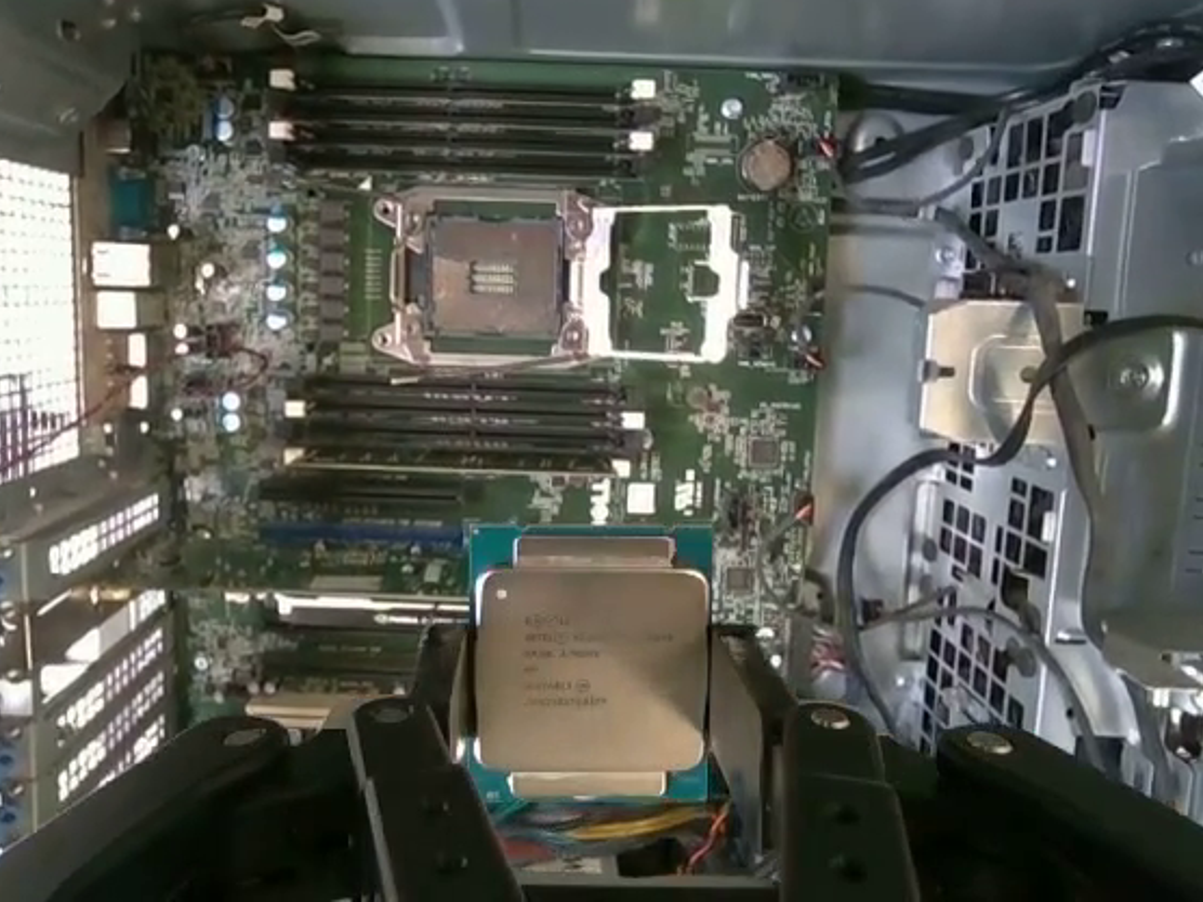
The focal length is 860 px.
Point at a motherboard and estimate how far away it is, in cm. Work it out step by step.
Location: (474, 290)
Edges: (152, 385), (820, 366)
Size in pixels = sqrt((820 - 152)**2 + (385 - 366)**2) = 668 px
Actual size ~ 28.9 cm
Distance = focal length * actual size / size in pixels = 860 * 28.9 / 668 = 37.2 cm
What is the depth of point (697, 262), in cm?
36.8
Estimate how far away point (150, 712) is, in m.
0.37
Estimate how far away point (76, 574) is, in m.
0.31
